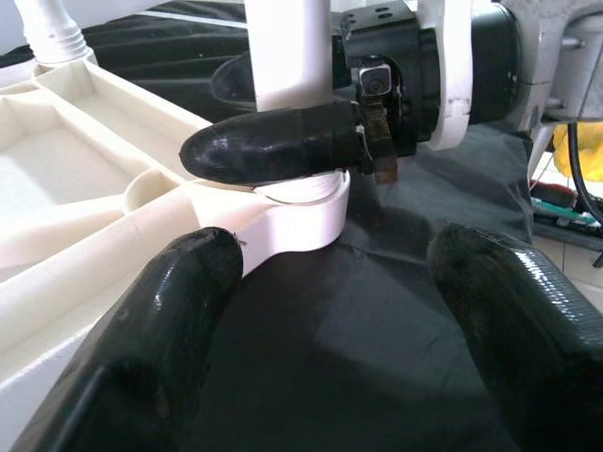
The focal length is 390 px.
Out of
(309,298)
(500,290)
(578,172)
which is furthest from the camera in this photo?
(578,172)

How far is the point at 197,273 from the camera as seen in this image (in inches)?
2.98

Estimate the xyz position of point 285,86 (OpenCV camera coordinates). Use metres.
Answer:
(-0.008, -0.055, 0.148)

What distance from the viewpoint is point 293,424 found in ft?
0.49

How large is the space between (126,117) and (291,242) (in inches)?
7.61

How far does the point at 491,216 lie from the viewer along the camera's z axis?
0.763ft

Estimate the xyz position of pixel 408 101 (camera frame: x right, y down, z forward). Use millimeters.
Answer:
(38, -47, 141)

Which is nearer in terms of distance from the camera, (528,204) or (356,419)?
(356,419)

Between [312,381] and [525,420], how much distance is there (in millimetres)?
108

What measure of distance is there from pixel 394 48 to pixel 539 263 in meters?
0.10

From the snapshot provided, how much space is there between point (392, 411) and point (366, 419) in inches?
0.42

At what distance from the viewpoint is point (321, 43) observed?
14.0cm

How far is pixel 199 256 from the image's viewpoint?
3.12 inches

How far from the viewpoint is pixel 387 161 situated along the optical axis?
0.14m

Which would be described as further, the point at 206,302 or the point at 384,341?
the point at 384,341

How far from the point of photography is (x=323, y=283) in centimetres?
19.7

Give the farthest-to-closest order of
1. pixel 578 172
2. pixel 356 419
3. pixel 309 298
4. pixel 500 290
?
pixel 578 172, pixel 309 298, pixel 356 419, pixel 500 290

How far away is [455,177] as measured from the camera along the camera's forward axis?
26.1 centimetres

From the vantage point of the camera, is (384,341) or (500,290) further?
(384,341)

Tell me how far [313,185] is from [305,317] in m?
0.06

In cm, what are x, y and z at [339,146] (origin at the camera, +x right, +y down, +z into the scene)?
(1.2, -3.0, 14.1)

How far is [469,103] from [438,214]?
0.346 feet

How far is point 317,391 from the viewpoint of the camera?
0.516 feet
